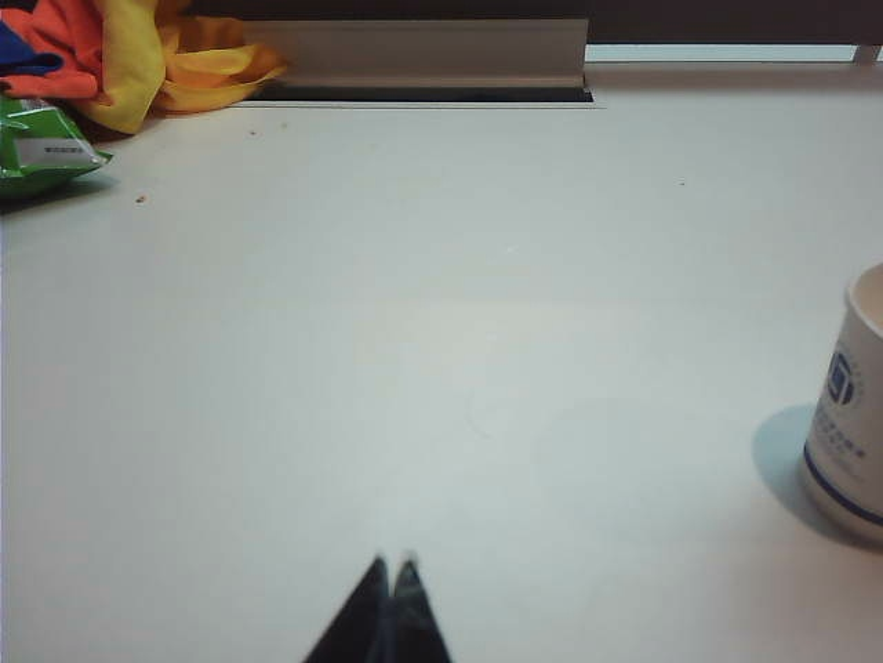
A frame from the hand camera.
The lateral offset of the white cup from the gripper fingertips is 14.6 cm right.
